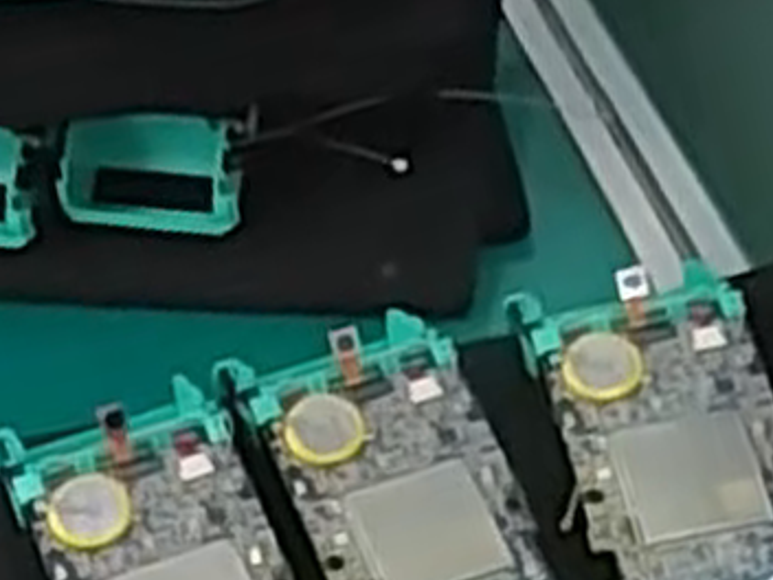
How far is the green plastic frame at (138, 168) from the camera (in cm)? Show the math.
Opposite edges: (58, 169), (242, 179)
Real span ≈ 7.1 cm
Apparent span = √((242 - 58)² + (179 - 169)²) = 184 px
Focal length ≈ 1740 px
Depth = focal length × real span / apparent span = 1740 × 7.1 / 184 = 67.1 cm
